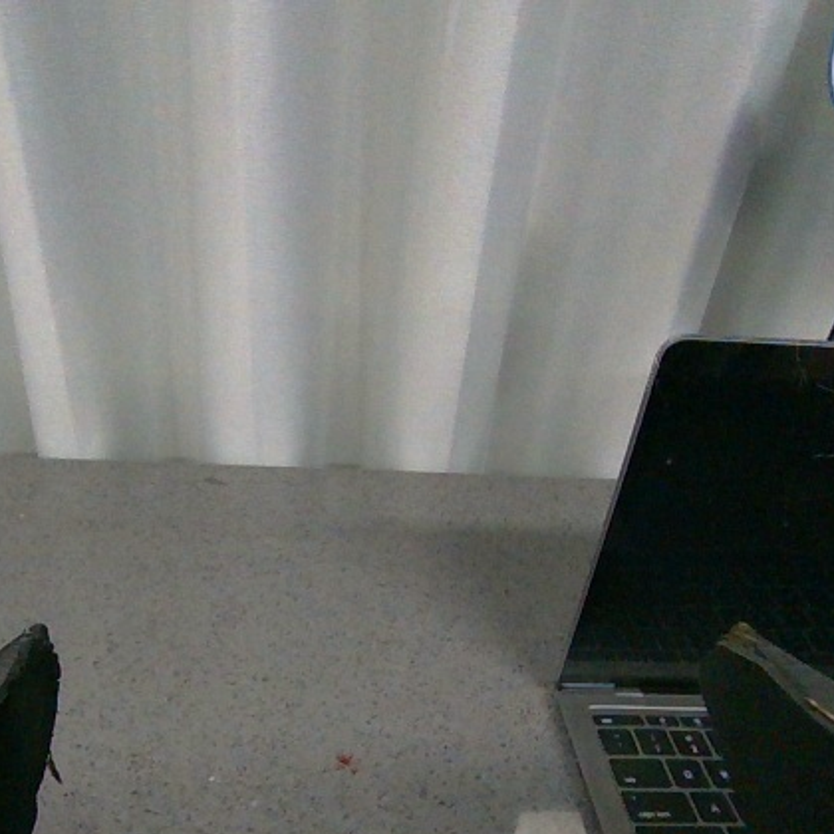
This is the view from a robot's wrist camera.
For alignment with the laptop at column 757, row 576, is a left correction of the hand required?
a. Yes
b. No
b
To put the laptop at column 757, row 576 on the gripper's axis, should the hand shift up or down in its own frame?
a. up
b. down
b
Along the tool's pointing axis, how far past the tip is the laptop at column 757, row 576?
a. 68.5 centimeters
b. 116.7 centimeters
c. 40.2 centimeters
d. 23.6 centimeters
d
